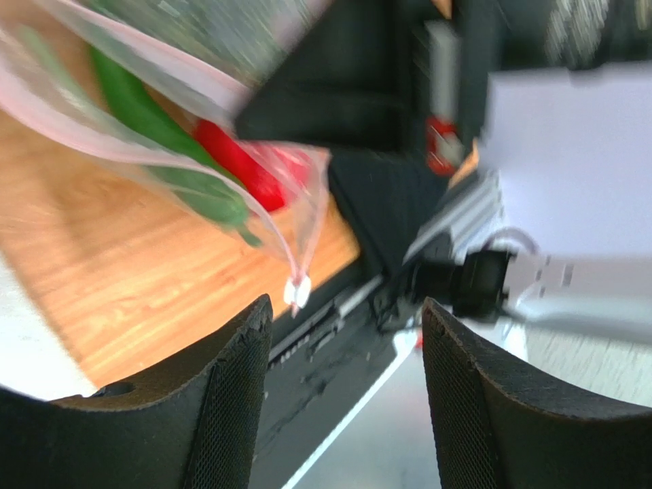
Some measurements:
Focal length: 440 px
the spot at pixel [504, 395] depth (inches):
2.8
sensor-to-spot at pixel [550, 128] distance (inches):
26.9
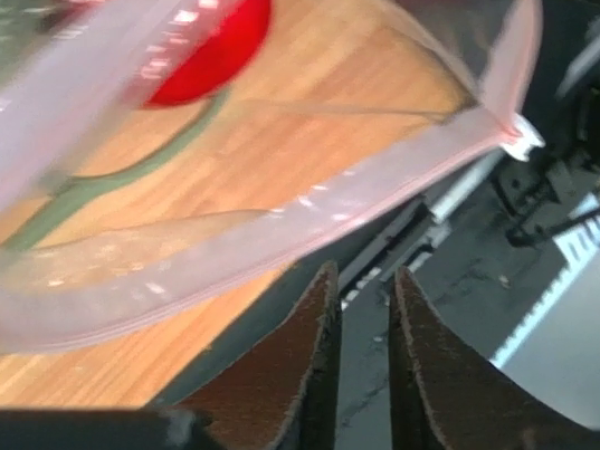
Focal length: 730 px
the spot at pixel [177, 225] depth (inches):
13.9
sensor-to-spot at pixel [321, 15] distance (inches):
14.9
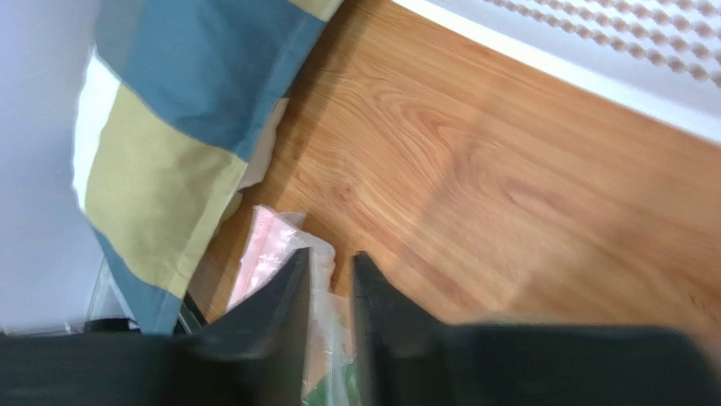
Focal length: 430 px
the spot at pixel [409, 182] depth (inches):
15.1
sensor-to-spot at pixel [145, 8] distance (inches):
15.5
